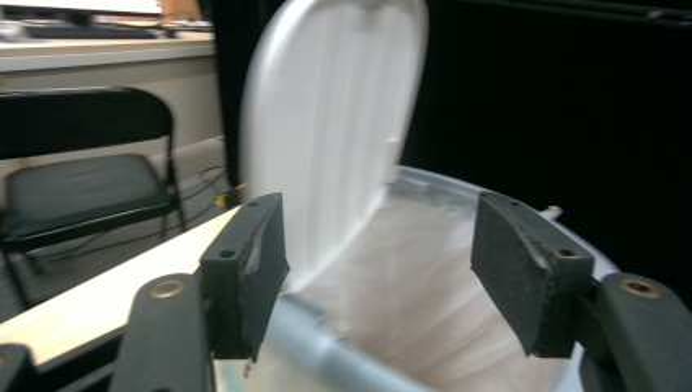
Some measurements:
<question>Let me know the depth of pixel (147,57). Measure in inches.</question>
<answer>53.3 in.</answer>
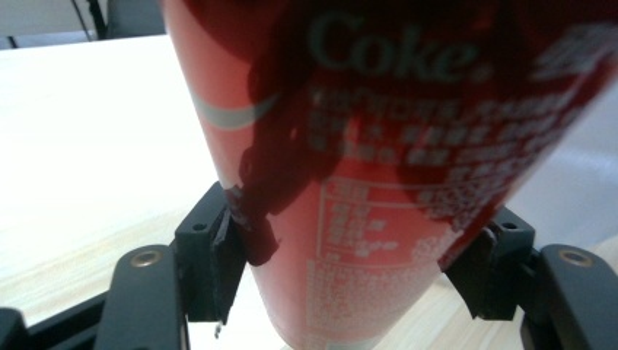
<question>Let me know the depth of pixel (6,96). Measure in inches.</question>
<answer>11.9 in.</answer>
